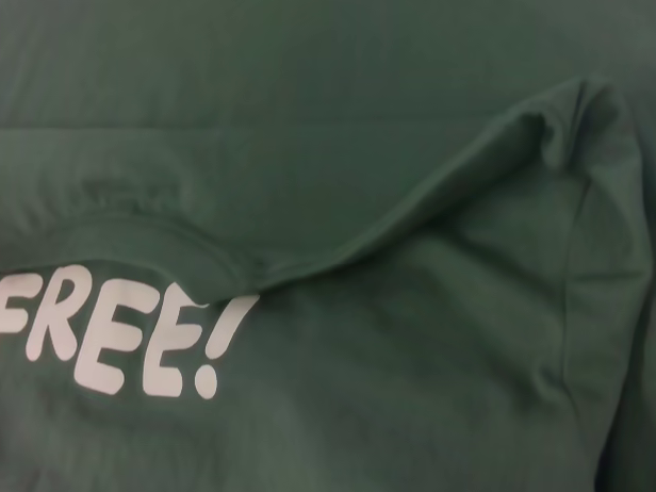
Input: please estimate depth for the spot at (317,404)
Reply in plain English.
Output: It's 9.6 inches away.
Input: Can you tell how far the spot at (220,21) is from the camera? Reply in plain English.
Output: The depth is 14.5 inches.
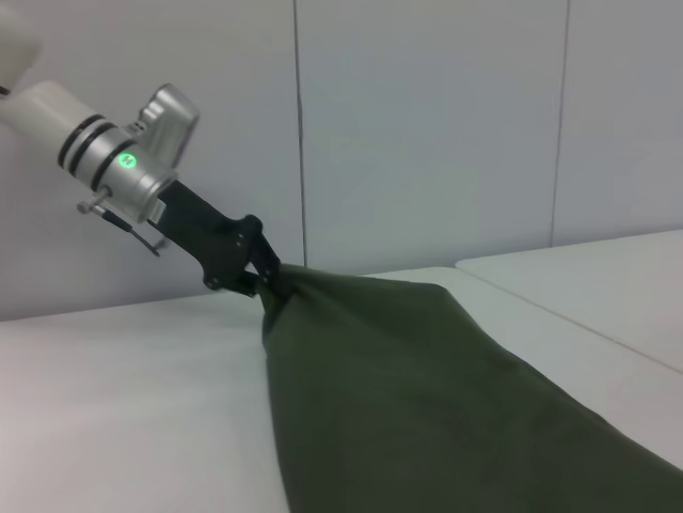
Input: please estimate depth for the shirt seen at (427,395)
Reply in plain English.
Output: It's 19.0 inches away.
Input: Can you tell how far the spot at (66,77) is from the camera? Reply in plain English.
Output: The depth is 27.2 inches.
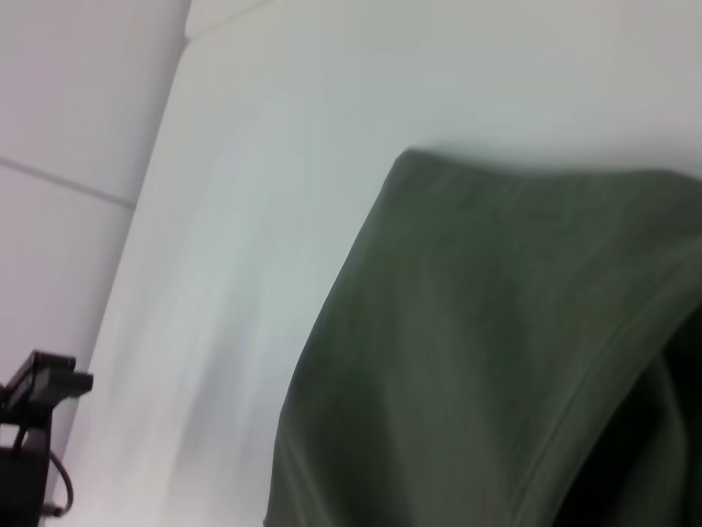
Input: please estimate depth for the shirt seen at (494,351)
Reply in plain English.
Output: It's 12.0 inches away.
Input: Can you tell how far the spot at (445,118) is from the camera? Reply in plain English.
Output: The depth is 15.8 inches.
